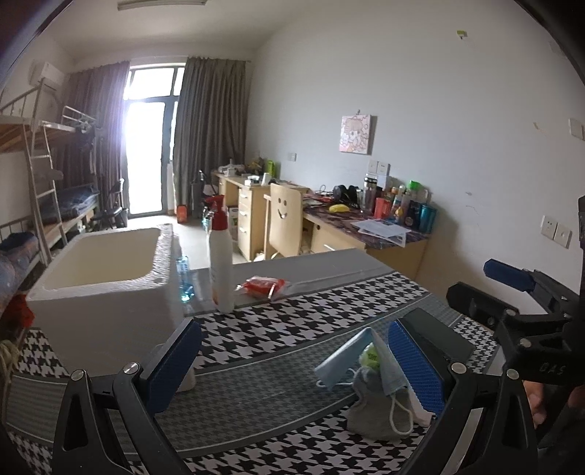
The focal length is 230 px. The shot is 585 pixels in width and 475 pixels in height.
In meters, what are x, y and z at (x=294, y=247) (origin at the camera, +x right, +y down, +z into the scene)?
(-0.001, -0.042, 1.250)

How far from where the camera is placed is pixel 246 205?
6.345ft

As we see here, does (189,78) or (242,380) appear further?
(189,78)

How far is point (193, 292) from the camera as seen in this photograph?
40.9 centimetres

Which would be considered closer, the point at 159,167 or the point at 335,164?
the point at 335,164

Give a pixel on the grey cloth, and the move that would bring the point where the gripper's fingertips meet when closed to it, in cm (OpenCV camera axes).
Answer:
(376,413), offset (9.9, 15.6, 7.8)

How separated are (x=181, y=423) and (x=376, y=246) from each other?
78.1 centimetres

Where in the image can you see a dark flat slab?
(438, 335)

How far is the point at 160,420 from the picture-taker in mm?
171

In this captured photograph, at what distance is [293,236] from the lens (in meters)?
1.223

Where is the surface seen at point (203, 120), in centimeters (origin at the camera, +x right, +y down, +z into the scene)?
(-143.4, -213.8, 290.1)

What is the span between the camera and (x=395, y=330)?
0.333 feet

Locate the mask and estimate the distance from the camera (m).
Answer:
[347,358], 0.249 m

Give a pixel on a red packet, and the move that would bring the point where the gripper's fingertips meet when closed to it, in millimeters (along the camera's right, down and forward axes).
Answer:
[263, 285], offset (-59, 24, 298)

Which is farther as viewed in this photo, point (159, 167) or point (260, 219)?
point (159, 167)

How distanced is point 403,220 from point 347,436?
3.776ft

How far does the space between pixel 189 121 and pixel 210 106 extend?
413mm

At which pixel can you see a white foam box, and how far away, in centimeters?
[106, 292], 13.5 centimeters

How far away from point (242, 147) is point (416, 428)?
3.925 m

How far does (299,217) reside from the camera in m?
1.131

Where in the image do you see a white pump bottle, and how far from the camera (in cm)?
(221, 259), 33.4 cm

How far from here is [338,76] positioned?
4.633ft

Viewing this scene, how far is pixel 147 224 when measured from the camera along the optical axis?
280.5 centimetres
